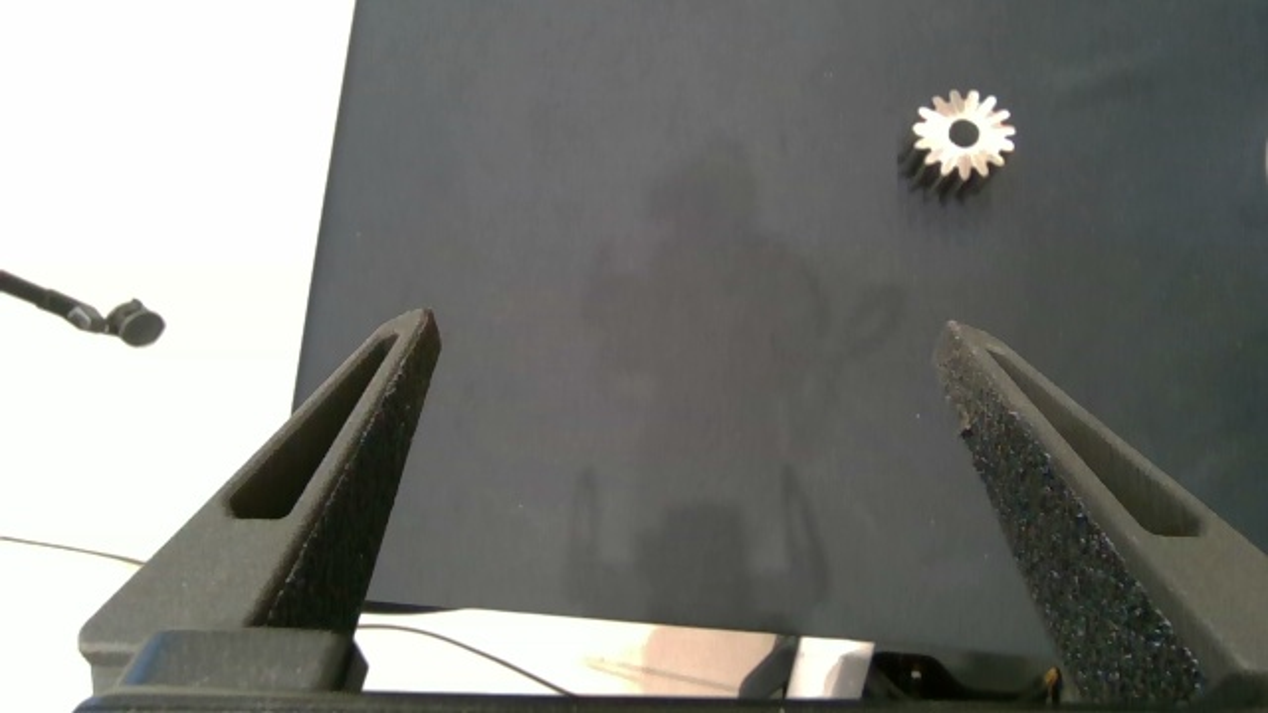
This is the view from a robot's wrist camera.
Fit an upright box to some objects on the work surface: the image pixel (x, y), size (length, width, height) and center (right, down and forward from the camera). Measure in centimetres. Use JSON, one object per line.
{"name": "metal gear", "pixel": [955, 143], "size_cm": [5.3, 4.7, 3.2], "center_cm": [17.3, -11.2, 34.8]}

